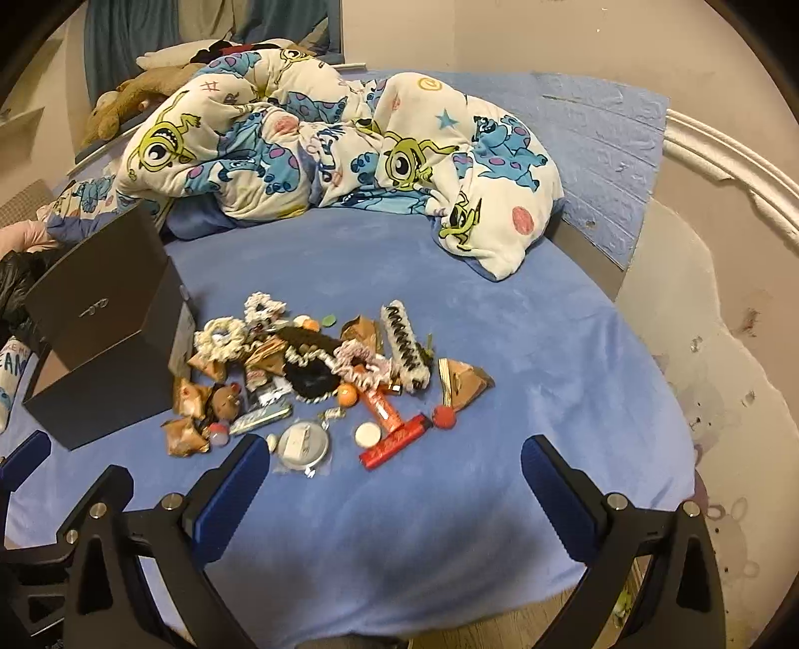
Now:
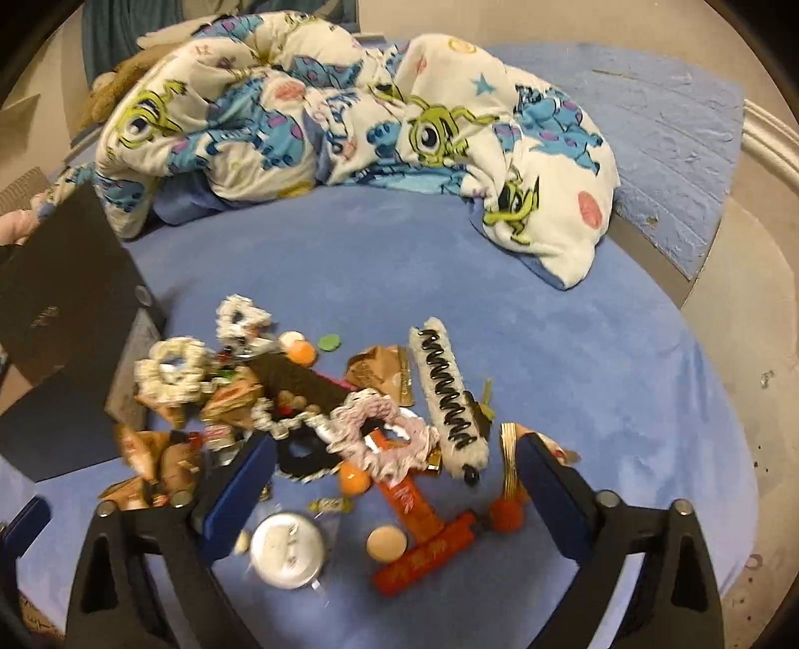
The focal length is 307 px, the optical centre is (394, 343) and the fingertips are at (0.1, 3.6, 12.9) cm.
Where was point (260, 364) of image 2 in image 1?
[283, 332]
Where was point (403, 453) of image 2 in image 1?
[376, 374]
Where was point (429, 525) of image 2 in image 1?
[395, 421]
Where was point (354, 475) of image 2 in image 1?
[347, 391]
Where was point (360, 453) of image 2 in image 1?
[350, 372]
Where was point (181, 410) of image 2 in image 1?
[223, 368]
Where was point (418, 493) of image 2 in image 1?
[387, 401]
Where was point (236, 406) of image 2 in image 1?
[272, 352]
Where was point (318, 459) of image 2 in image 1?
[324, 386]
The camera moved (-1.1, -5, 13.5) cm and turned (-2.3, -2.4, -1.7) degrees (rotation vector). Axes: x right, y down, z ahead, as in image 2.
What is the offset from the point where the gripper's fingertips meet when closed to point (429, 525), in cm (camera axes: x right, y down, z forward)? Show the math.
Match in image 1: (395, 421)
Lens distortion: too large to triangulate
Estimated depth ≈ 16.8 cm
Right of the camera ≈ 2.2 cm
Down from the camera ≈ 11.5 cm
Offset = (right, down, depth) - fingertips = (2.2, 11.5, 16.8) - (0.1, 3.6, 12.9) = (2.1, 7.9, 3.9) cm
Between the fingers? no
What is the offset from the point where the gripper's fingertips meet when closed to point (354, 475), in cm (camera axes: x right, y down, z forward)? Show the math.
Match in image 1: (347, 391)
Lens distortion: too large to triangulate
Estimated depth ≈ 18.3 cm
Right of the camera ≈ -2.5 cm
Down from the camera ≈ 8.4 cm
Offset = (right, down, depth) - fingertips = (-2.5, 8.4, 18.3) - (0.1, 3.6, 12.9) = (-2.6, 4.8, 5.4) cm
Between the fingers? no
